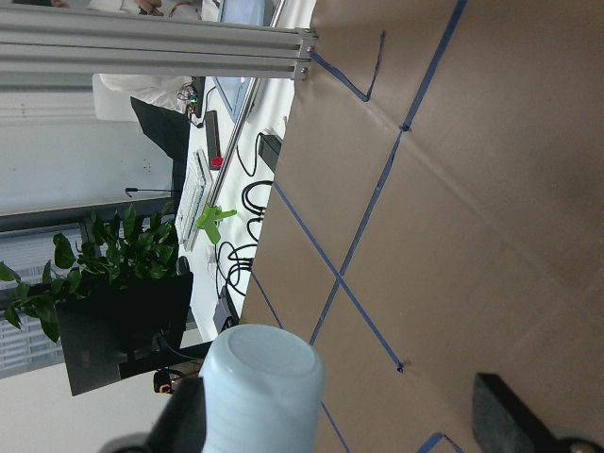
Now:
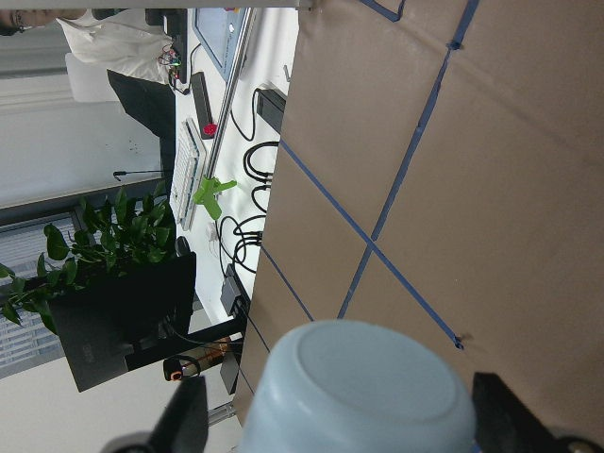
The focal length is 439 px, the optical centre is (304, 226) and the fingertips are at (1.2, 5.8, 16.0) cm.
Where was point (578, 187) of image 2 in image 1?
[484, 247]
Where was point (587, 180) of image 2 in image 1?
[490, 242]
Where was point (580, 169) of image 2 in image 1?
[486, 233]
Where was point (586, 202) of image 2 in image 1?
[489, 258]
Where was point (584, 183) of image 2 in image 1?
[488, 244]
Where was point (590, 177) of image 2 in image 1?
[492, 240]
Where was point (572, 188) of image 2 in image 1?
[480, 247]
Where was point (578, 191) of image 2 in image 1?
[484, 249]
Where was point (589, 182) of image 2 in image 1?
[491, 243]
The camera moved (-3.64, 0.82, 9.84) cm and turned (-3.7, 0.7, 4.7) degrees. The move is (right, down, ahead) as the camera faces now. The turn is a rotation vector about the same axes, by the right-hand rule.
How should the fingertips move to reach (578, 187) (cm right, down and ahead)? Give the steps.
Same point in image 1: (484, 247)
Lens distortion: small
Without the rotation = (484, 247) rotated by (3.7, -0.7, -4.7) degrees = (478, 204)
Disparity in x = 478 - 578 = -100 px
Pixels from centre = 478 - 304 = 174 px
Depth = (focal length * move right - pixels from centre * move ahead) / disparity = (439 * (-3.64) - 174 * 9.84) / (-100) = (-1597.96 - 1712.16) / (-100) = -3310.12 / (-100) = 33.1 cm
Right of the camera = (x - centre x) * depth / focal length = (578 - 304) * 33.1 / 439 = 20.7 cm
Down from the camera = (y - centre y) * depth / focal length = (187 - 226) * 33.1 / 439 = -2.9 cm
Offset = (right, down, depth) - fingertips = (20.7, -2.9, 33.1) - (1.2, 5.8, 16.0) = (19.5, -8.7, 17.1) cm
Is that point where the fingertips would close? no
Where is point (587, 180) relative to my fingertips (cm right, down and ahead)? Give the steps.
Same point in image 1: (490, 242)
Lens distortion: small
Without the rotation = (490, 242) rotated by (3.7, -0.7, -4.7) degrees = (483, 199)
Disparity in x = 483 - 587 = -104 px
Pixels from centre = 483 - 304 = 179 px
Depth = (focal length * move right - pixels from centre * move ahead) / disparity = (439 * (-3.64) - 179 * 9.84) / (-104) = (-1597.96 - 1761.36) / (-104) = -3359.32 / (-104) = 32.3 cm
Right of the camera = (x - centre x) * depth / focal length = (587 - 304) * 32.3 / 439 = 20.8 cm
Down from the camera = (y - centre y) * depth / focal length = (180 - 226) * 32.3 / 439 = -3.4 cm
Offset = (right, down, depth) - fingertips = (20.8, -3.4, 32.3) - (1.2, 5.8, 16.0) = (19.6, -9.2, 16.3) cm
Is that point where the fingertips would close? no
